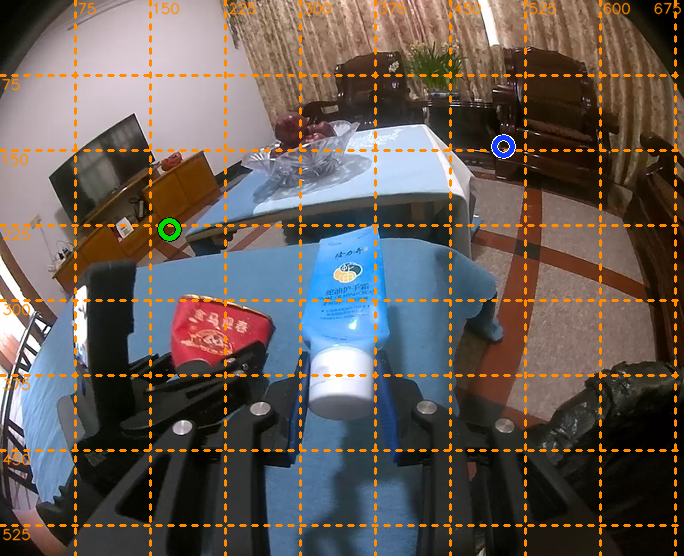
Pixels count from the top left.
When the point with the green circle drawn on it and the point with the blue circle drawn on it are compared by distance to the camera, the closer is the point with the blue circle drawn on it.
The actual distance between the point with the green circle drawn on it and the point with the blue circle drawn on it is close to 2.98 m.
